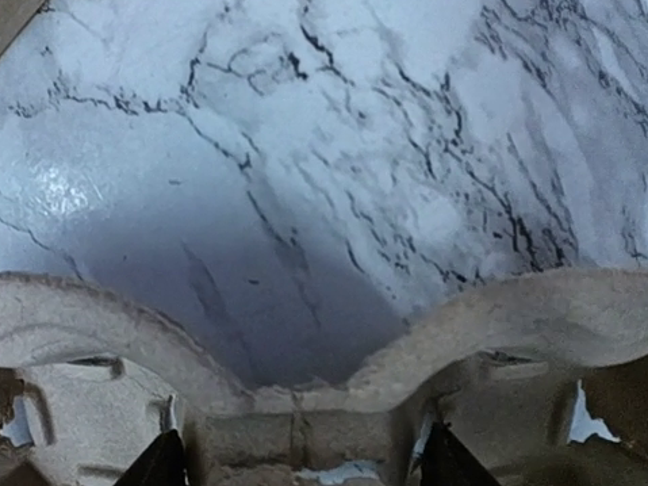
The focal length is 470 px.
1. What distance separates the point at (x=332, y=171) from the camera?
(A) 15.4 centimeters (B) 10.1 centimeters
B
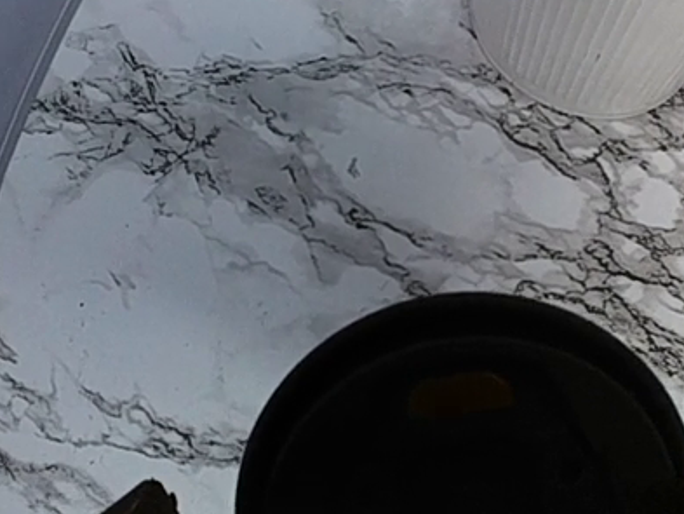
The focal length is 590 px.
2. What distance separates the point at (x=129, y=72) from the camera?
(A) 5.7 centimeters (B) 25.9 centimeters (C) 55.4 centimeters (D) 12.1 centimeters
B
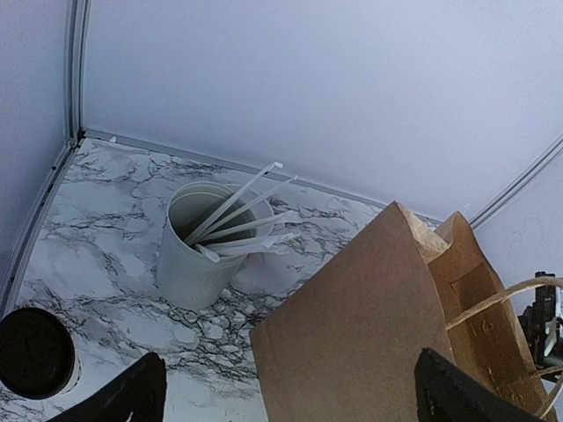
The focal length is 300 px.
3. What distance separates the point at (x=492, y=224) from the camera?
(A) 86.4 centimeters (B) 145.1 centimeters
A
